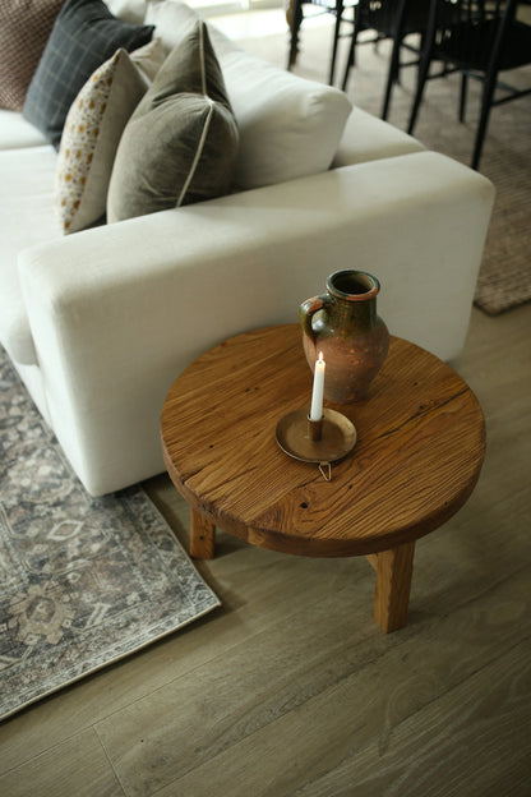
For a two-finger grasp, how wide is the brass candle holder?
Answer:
0.5 ft.
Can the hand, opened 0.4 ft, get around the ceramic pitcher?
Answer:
No.
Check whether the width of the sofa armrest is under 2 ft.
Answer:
Yes.
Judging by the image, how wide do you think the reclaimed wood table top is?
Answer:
2.0 ft.
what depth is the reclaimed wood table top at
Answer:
6.4 ft.
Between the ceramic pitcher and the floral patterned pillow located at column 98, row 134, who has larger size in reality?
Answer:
The floral patterned pillow.
